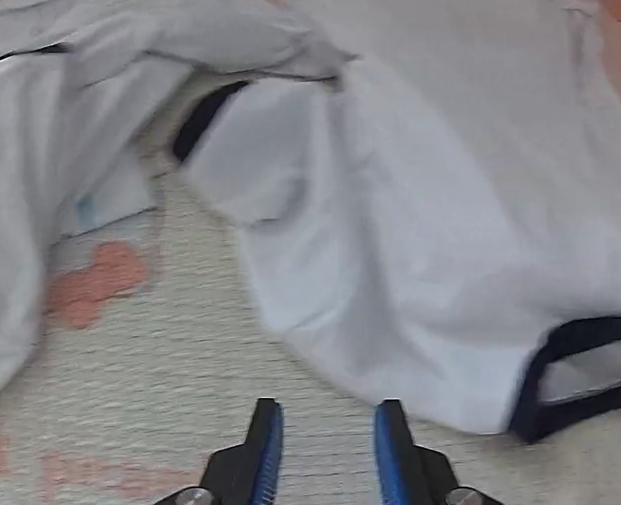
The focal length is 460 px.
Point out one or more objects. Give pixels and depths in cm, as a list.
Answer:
- white shirt [407, 171]: 19.8 cm

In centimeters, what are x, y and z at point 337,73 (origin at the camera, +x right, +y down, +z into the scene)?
(1.6, -11.5, 27.7)

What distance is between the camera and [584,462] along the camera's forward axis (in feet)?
0.557

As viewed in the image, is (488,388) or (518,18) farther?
(518,18)

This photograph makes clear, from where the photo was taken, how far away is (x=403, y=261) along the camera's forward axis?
190 mm

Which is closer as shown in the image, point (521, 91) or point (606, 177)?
point (606, 177)

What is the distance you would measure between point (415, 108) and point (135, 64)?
0.156 meters

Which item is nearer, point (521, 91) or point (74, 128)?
point (74, 128)

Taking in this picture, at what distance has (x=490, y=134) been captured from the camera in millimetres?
235

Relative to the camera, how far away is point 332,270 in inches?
7.73

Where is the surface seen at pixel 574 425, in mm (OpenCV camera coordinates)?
(126, 81, 179)

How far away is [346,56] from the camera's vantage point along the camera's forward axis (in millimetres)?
242

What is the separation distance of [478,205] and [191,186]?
0.458 ft

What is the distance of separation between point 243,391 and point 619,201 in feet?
0.764

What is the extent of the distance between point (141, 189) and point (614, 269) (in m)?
0.241

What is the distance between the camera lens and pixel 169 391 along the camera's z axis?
6.73 inches

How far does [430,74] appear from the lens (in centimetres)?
24.3

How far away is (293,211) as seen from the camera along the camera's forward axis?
8.34 inches
